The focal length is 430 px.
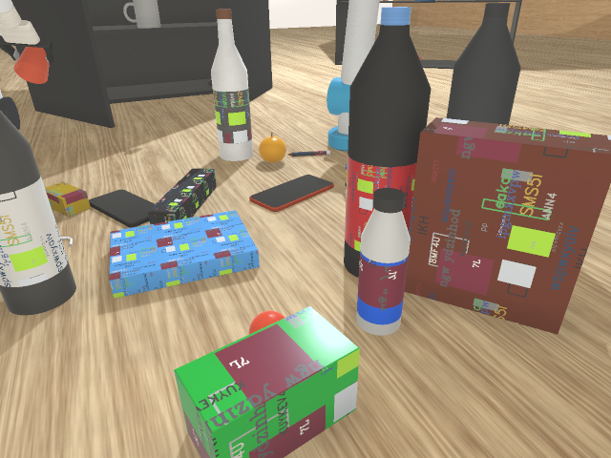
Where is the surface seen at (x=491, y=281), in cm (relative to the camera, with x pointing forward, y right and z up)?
(47.0, 20.3, -5.7)

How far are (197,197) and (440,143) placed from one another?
0.440m

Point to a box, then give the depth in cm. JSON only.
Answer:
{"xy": [67, 198], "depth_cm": 71.4}

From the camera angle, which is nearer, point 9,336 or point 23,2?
point 9,336

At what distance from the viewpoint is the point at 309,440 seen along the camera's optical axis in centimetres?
35.5

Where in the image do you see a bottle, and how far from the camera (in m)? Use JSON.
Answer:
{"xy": [231, 94], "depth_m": 0.893}

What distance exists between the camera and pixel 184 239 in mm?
594

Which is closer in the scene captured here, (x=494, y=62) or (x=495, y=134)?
(x=495, y=134)

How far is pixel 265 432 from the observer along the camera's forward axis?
12.37 inches

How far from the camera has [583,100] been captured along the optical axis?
145.7cm

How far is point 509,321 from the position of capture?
1.577 ft

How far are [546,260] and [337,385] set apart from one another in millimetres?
251

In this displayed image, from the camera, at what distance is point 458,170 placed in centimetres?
43.5

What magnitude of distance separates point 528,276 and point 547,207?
0.079 metres

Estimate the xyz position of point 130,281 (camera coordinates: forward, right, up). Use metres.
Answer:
(0.522, -0.212, -0.063)

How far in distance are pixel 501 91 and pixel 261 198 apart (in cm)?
40.9

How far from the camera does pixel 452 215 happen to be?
45.8cm

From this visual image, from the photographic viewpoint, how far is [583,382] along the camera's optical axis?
405 millimetres
